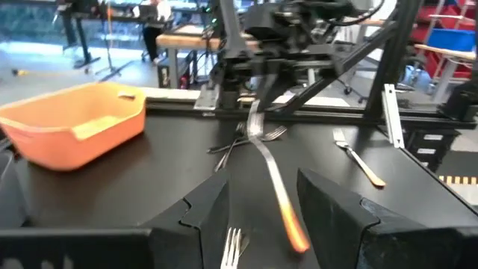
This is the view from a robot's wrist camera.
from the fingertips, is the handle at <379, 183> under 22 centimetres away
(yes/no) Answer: No.
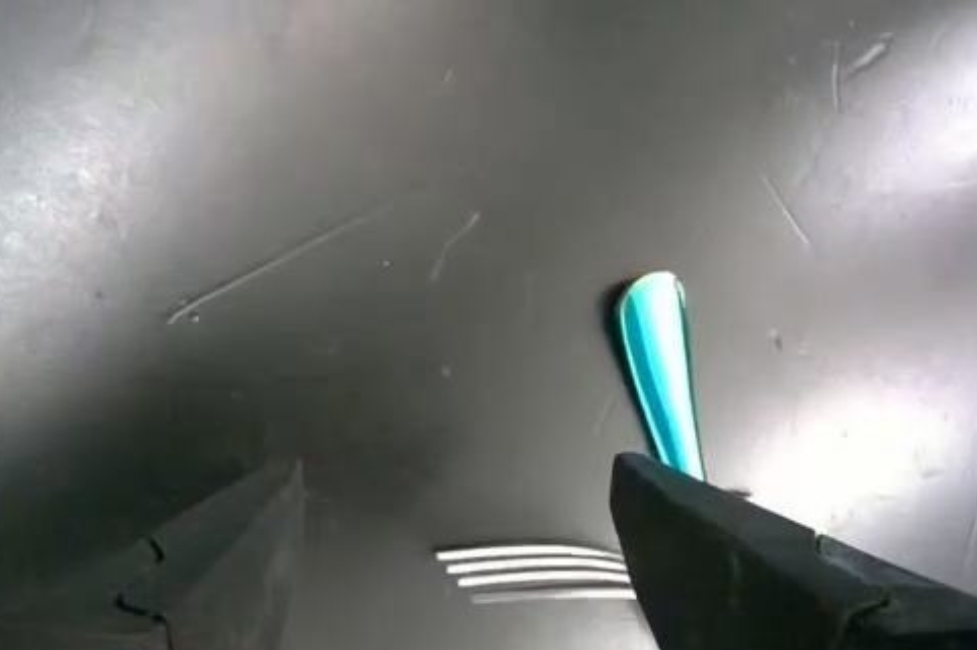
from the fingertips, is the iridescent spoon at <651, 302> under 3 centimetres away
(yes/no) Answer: No.
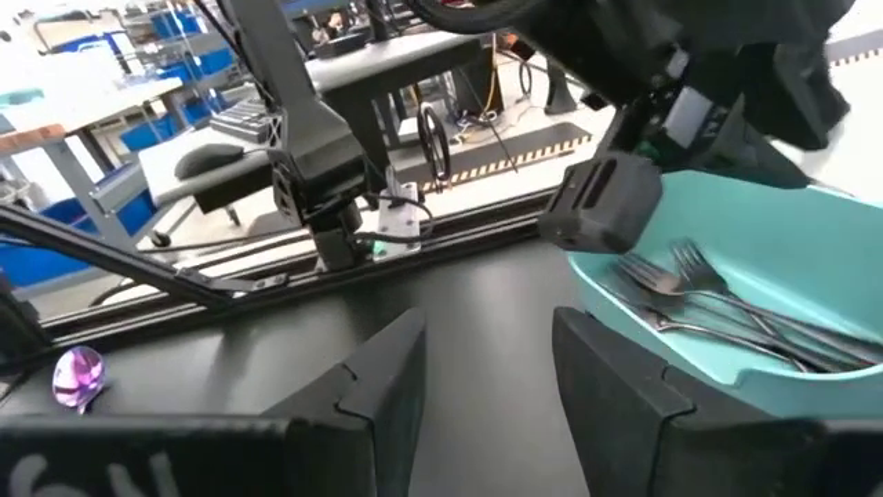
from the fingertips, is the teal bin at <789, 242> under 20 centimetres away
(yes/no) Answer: No.
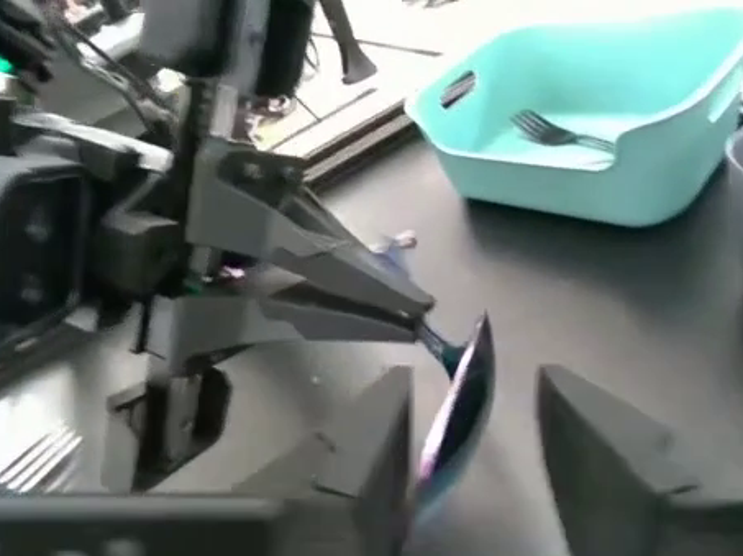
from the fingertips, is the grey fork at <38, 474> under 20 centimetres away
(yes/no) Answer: No.
